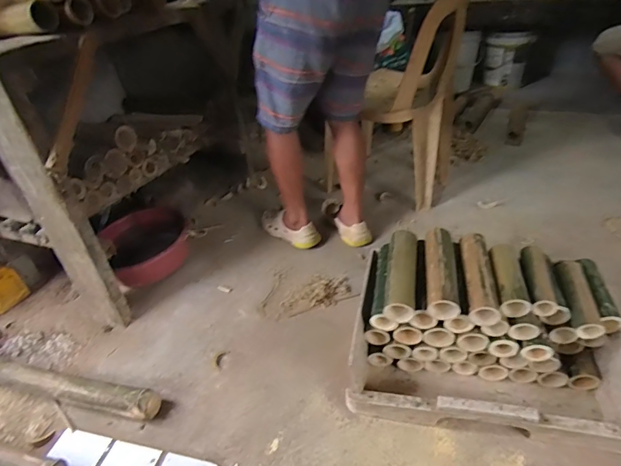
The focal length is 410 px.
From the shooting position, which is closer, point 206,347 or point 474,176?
point 206,347

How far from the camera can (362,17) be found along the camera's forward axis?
106.0 centimetres

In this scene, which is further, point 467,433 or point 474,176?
point 474,176

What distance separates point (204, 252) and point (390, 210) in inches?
29.15

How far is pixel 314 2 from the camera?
0.968 m

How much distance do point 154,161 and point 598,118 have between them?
6.860 feet

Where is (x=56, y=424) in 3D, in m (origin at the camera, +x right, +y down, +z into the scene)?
(-0.674, 0.506, 1.082)

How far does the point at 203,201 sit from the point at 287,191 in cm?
50.9

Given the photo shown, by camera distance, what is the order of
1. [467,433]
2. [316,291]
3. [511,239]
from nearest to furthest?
[467,433]
[316,291]
[511,239]

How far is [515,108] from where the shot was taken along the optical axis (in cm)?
225.2

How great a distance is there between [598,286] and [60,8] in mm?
1388

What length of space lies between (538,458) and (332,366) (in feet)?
1.618

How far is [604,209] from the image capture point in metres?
1.477

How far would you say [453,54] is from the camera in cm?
134.7

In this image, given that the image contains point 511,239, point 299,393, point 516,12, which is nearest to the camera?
point 299,393

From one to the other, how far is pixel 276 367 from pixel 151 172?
31.90 inches

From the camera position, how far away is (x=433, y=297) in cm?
87.9

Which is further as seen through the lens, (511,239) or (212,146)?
(212,146)

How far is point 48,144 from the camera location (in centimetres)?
101.3

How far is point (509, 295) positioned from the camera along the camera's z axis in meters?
0.881

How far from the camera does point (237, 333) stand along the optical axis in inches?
47.60

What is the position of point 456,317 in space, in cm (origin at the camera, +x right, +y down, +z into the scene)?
(32.6, 18.9, 91.3)

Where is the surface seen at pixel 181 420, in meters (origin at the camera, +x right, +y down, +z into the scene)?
(-0.329, 0.477, 1.042)
